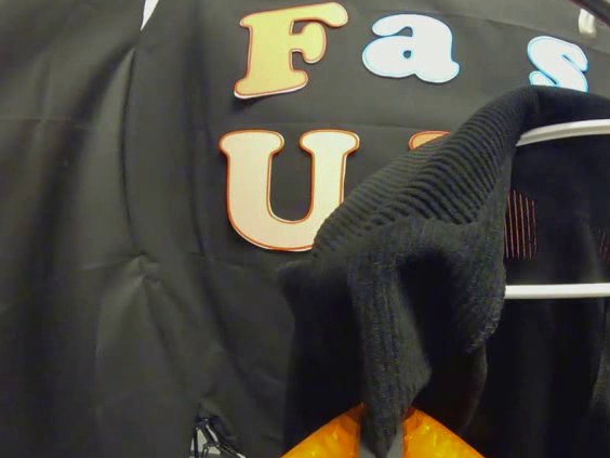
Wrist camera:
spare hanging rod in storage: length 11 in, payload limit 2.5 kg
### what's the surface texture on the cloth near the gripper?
It has a ribbed knit texture with raised parallel lines.

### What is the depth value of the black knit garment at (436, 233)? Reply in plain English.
The black knit garment at (436, 233) is at a depth of 3.4 inches.

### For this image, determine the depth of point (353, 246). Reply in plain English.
Relative to the camera, point (353, 246) sits at a depth of 3.9 inches.

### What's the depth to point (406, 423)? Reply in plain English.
In camera coordinates, point (406, 423) has a depth of 3.8 inches.

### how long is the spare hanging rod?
The spare hanging rod is 11 in long.

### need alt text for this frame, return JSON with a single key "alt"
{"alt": "Orange gripper fingers at a black ribbed cloth beside white bars, with colorful cut-out letters on a dark backdrop"}

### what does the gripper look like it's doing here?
It seems to be handling a dark piece of fabric next to a white rack or frame.

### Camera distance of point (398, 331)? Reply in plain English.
Point (398, 331) lies at roughly 3.6 inches from the camera.

